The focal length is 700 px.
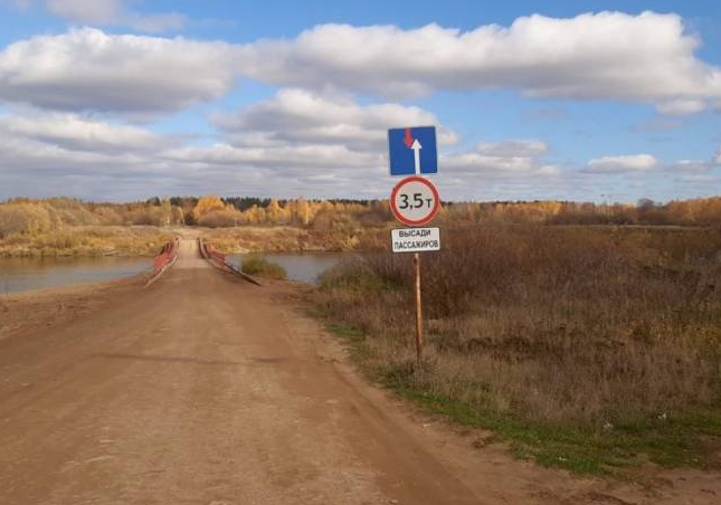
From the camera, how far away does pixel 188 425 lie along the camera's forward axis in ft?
23.4

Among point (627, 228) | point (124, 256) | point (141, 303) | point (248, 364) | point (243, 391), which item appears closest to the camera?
point (243, 391)

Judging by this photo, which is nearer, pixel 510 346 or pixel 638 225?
pixel 510 346

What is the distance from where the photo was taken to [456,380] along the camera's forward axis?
29.9ft

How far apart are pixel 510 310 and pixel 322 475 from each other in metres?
10.1

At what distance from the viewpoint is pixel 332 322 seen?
53.5 feet

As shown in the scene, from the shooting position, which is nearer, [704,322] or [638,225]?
[704,322]

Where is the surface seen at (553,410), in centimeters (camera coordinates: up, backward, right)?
(-176, -790, 215)

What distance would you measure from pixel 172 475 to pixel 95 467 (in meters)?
0.69

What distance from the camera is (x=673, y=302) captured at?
16.4 m

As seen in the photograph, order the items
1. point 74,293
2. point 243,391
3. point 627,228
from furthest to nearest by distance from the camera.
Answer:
point 627,228
point 74,293
point 243,391

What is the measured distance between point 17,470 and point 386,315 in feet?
33.3

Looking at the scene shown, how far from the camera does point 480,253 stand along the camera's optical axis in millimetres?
19260

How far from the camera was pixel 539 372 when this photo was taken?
10108 mm

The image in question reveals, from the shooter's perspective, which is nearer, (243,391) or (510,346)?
(243,391)

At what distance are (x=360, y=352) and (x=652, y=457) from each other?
5.97 m

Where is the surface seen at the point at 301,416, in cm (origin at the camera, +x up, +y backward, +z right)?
(-177, -762, -64)

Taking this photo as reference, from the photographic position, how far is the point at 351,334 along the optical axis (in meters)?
14.2

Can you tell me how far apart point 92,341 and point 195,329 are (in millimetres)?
2302

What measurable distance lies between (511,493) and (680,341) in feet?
26.2

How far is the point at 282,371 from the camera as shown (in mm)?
10175

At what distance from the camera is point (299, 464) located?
5.97m

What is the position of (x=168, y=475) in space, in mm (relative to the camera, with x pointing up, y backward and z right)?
(-1771, -5568, -1528)
